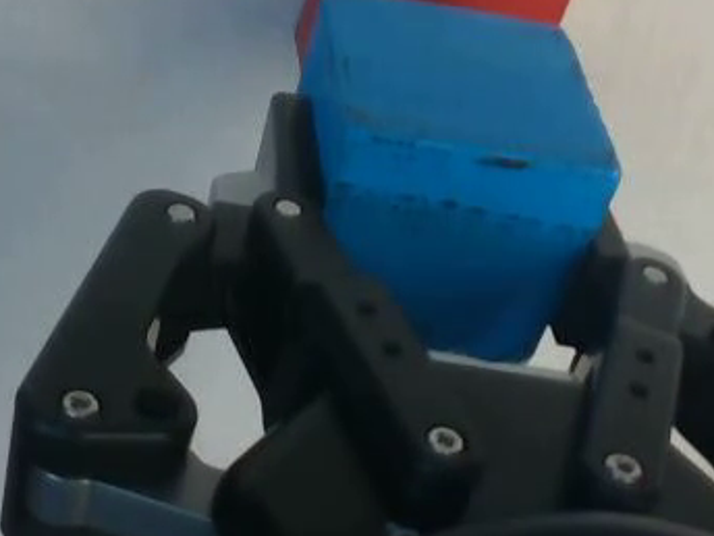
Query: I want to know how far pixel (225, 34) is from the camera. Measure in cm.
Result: 34.0 cm
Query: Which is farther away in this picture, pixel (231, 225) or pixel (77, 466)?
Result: Pixel (231, 225)
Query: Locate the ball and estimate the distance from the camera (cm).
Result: I'd need a view that shows the ball, and this one doesn't.
